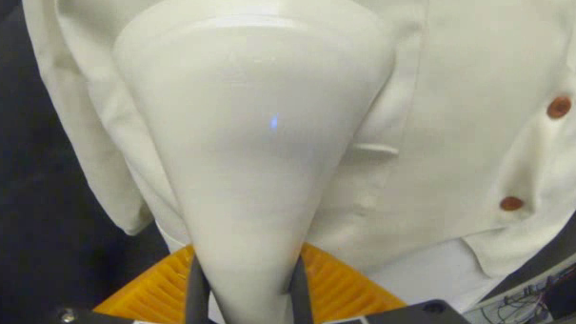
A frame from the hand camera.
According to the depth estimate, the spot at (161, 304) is 0.091 m from the camera.
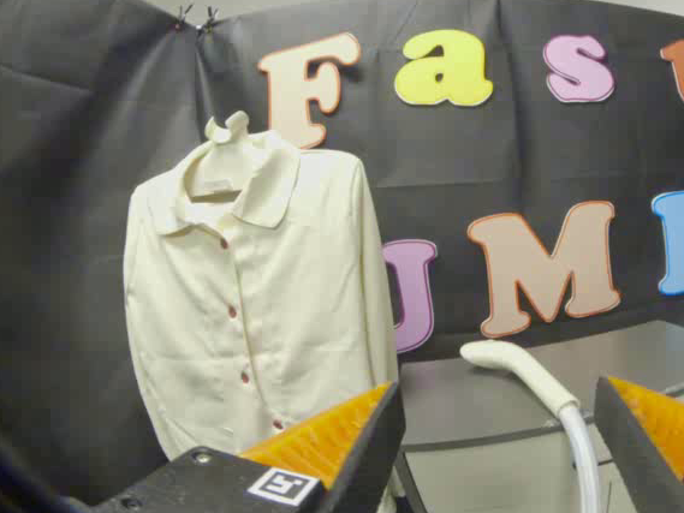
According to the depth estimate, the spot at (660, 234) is 0.694 m from the camera.
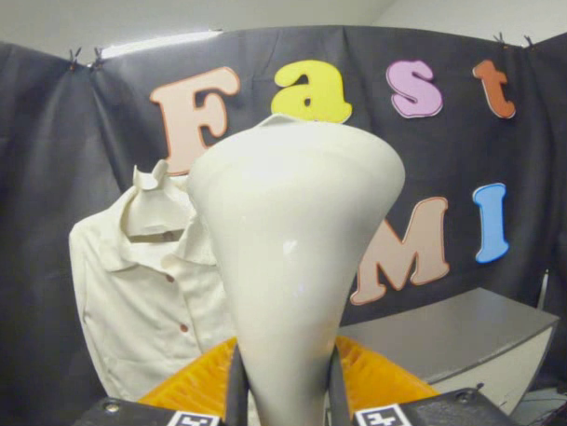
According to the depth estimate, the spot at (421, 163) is 0.828 m from the camera.
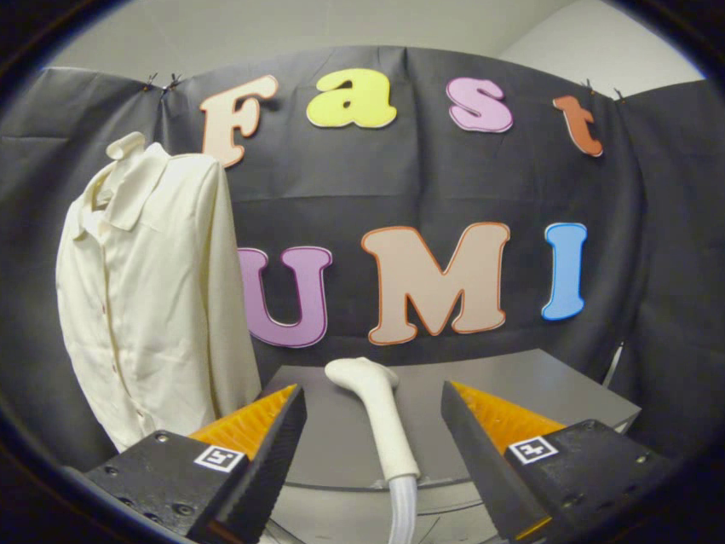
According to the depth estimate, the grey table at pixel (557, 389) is 0.323 m from the camera.
